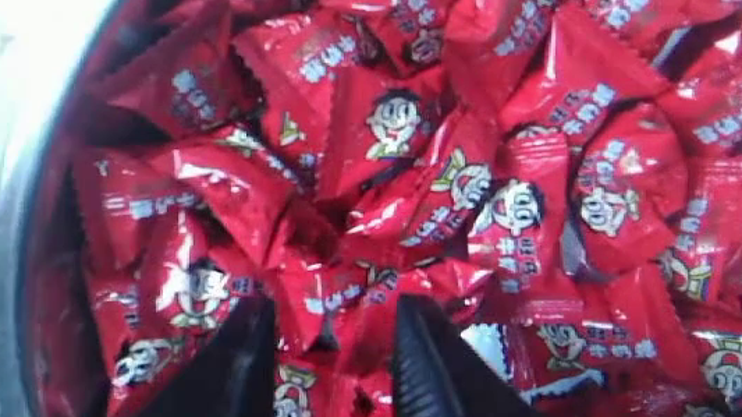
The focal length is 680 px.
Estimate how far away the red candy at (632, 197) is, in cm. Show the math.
True size ≈ 3.1 cm
Edges: (608, 125), (652, 257)
Size in pixels = √((652 − 608)² + (257 − 125)²) = 139 px
Depth = focal length × true size ÷ size in pixels = 680 × 3.1 ÷ 139 = 15.2 cm
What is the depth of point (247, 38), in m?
0.146
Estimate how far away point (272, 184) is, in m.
0.143
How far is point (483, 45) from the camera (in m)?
0.143
